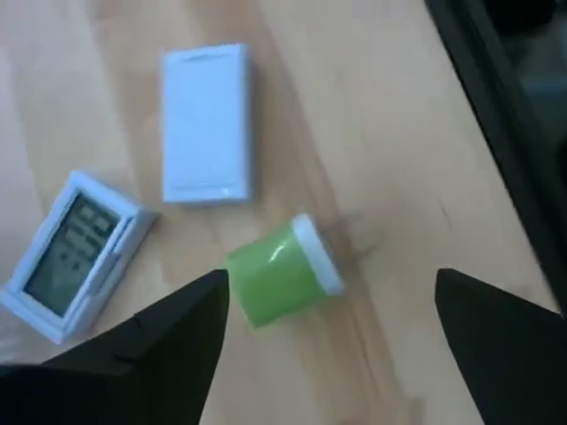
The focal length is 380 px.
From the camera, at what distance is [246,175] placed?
0.464 feet

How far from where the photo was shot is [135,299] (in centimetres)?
16.0

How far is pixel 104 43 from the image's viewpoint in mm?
174

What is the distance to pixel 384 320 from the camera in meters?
0.144

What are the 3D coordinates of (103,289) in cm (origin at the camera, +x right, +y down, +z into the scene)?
(-7.2, 3.1, 15.5)

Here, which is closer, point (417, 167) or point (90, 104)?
point (417, 167)

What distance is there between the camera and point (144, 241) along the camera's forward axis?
16.2cm

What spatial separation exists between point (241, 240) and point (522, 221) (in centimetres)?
10.8

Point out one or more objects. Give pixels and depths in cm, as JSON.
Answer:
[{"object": "white cap", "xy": [319, 255], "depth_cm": 12.3}, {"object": "desk", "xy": [391, 155], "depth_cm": 14.9}, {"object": "screen", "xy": [70, 259], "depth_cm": 15.3}, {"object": "white rectangular box", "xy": [204, 123], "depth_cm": 14.6}]

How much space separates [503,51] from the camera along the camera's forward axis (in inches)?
5.65

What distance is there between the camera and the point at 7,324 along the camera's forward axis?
169 millimetres

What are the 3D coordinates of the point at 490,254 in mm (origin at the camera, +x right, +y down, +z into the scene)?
(78, 16, 139)

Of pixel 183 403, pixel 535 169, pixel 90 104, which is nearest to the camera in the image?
pixel 183 403

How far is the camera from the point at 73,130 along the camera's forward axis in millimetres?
172

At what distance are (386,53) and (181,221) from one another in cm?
10.8

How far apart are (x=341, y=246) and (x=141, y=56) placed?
12.0 centimetres

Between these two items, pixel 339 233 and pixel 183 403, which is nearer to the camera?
pixel 183 403

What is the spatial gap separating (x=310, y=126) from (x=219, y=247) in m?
0.061
